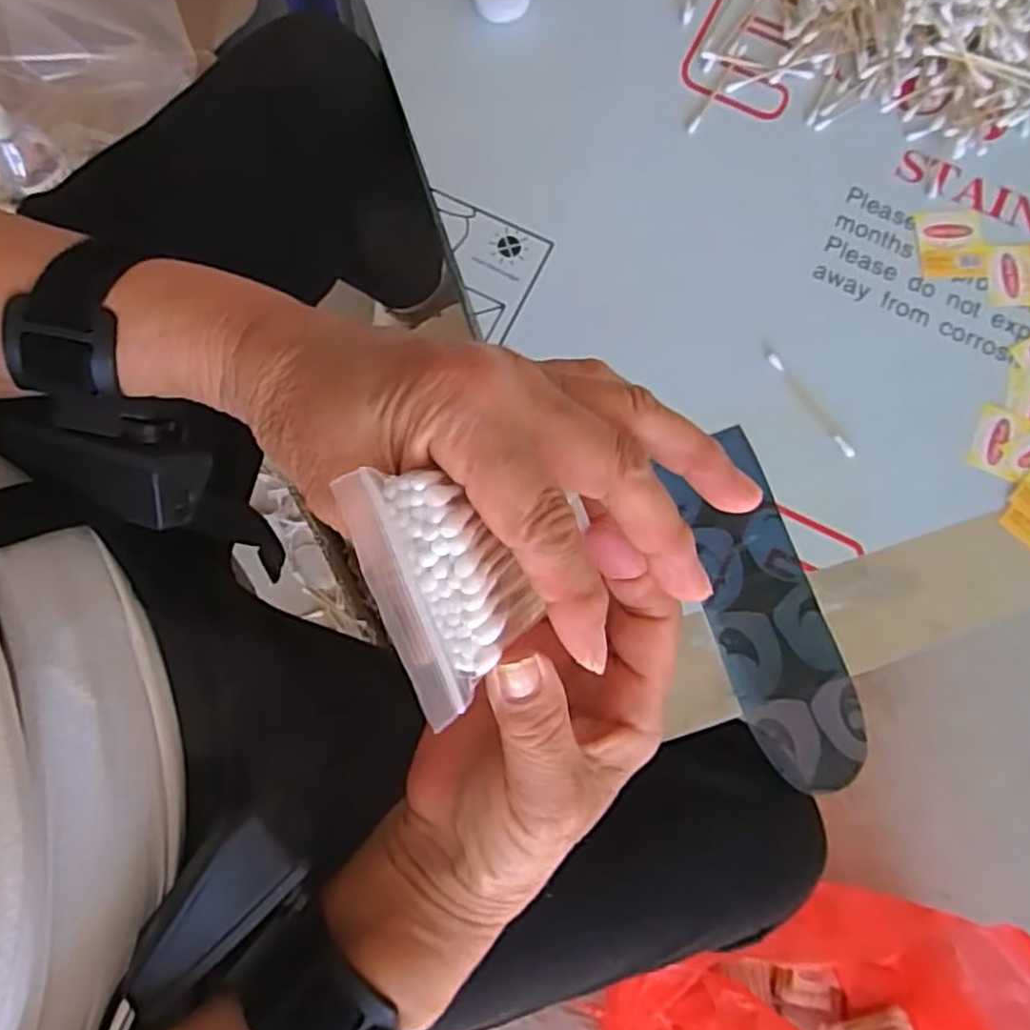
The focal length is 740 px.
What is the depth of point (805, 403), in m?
0.426
